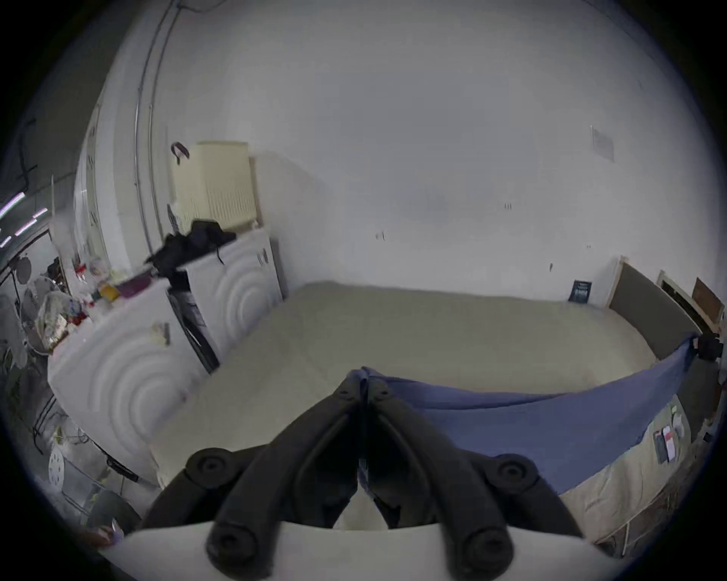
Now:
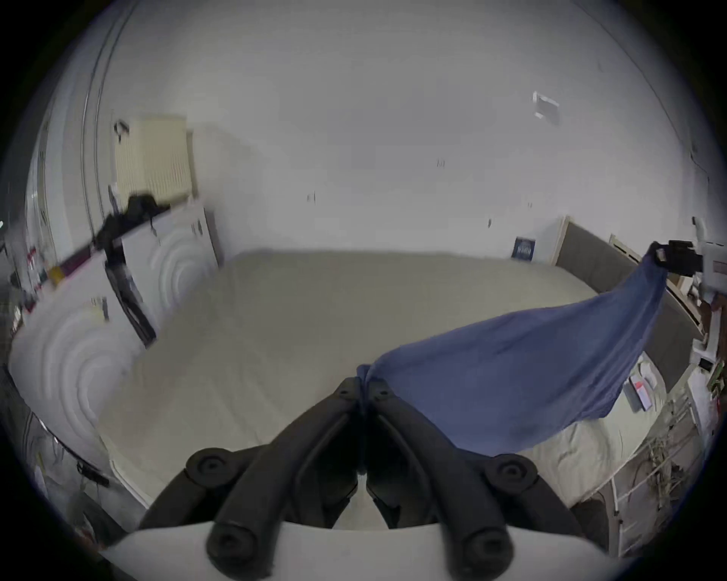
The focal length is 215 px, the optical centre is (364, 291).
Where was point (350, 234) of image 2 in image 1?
[415, 273]
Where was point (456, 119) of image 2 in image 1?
[522, 160]
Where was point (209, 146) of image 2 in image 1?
[273, 175]
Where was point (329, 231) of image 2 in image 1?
[395, 268]
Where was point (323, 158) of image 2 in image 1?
[392, 197]
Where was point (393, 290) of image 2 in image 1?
[461, 345]
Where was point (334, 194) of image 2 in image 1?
[401, 233]
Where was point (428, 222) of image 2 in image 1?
[491, 264]
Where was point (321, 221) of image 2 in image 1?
[387, 259]
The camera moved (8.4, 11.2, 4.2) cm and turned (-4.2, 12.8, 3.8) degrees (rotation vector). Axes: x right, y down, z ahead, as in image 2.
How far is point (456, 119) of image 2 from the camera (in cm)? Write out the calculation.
Same point in image 1: (522, 160)
Lens distortion: too large to triangulate
Depth ≈ 74.3 cm
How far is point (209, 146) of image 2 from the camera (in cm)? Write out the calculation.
Same point in image 1: (273, 175)
Lens distortion: too large to triangulate
Depth ≈ 79.4 cm
